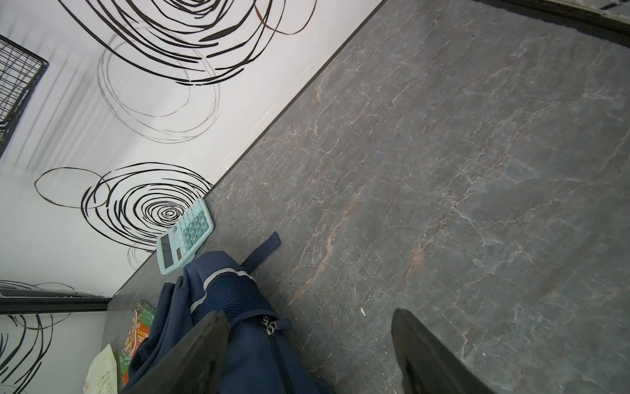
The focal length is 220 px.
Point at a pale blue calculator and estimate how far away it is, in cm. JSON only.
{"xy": [178, 244], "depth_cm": 51.0}
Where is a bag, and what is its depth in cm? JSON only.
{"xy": [215, 285], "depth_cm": 28.4}
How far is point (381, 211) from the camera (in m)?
0.282
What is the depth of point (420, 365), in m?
0.072
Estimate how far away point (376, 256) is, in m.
0.267
